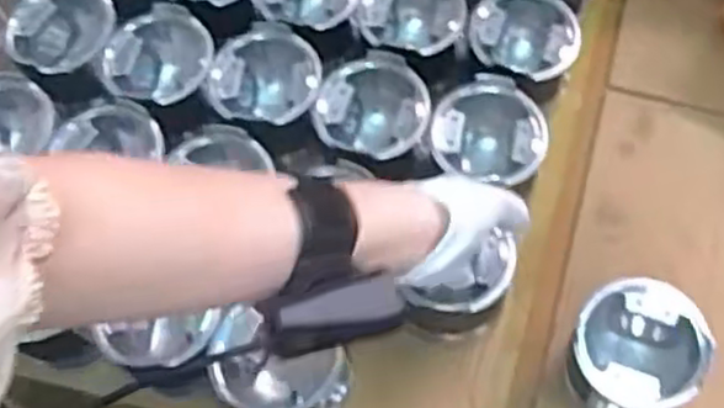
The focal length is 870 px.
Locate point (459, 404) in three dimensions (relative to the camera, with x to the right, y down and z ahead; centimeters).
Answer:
(8.3, 16.8, 74.0)

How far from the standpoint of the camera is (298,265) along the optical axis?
1.546ft

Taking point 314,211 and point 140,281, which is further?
point 314,211

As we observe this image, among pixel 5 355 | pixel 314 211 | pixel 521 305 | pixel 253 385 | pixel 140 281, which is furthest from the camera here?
pixel 521 305

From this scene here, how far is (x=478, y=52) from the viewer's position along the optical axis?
75.8 centimetres

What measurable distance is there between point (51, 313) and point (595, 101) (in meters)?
0.575

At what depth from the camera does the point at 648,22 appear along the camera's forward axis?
34.22 inches

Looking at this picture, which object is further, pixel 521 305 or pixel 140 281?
pixel 521 305

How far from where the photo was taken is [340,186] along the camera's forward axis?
19.63 inches

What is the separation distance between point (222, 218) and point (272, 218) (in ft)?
0.093

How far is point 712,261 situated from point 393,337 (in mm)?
293

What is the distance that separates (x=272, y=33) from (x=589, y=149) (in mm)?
313

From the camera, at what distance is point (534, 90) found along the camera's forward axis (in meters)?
0.749

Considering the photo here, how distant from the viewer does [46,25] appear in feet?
2.743

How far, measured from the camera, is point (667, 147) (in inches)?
31.64

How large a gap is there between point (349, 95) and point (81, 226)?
383 millimetres

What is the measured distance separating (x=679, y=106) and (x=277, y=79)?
15.10 inches

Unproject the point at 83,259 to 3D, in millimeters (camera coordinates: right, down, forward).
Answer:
(-125, 24, 406)

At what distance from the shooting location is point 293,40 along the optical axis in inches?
30.47

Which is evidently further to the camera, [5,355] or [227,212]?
[227,212]

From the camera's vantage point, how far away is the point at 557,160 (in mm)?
813

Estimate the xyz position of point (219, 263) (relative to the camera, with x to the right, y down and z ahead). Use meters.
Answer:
(-0.071, 0.029, 0.447)

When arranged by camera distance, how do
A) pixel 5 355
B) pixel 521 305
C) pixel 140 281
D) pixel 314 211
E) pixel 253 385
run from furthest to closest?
pixel 521 305 → pixel 253 385 → pixel 314 211 → pixel 140 281 → pixel 5 355
